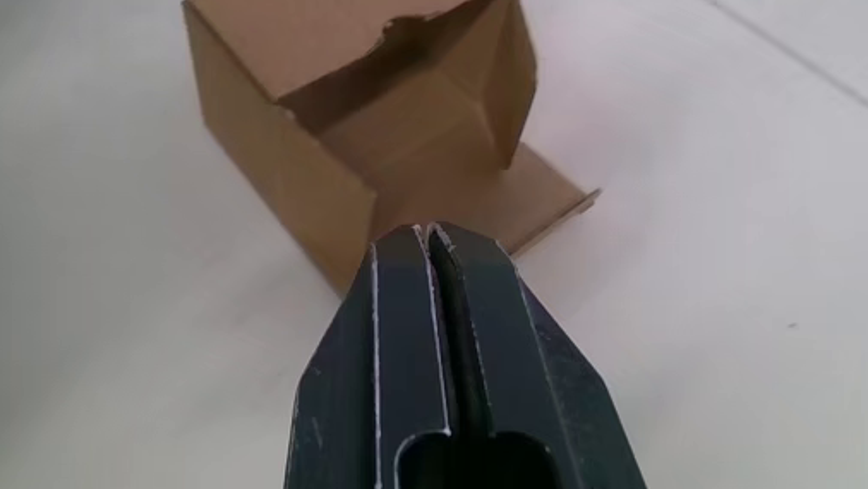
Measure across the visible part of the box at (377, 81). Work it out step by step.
Physical size ≈ 12.2 cm
Opposite edges: (216, 138), (527, 29)
Size in the image = √((527 - 216)² + (138 - 29)²) = 330 px
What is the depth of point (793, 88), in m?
0.277
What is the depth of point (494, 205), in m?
0.248
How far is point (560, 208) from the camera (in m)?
0.245
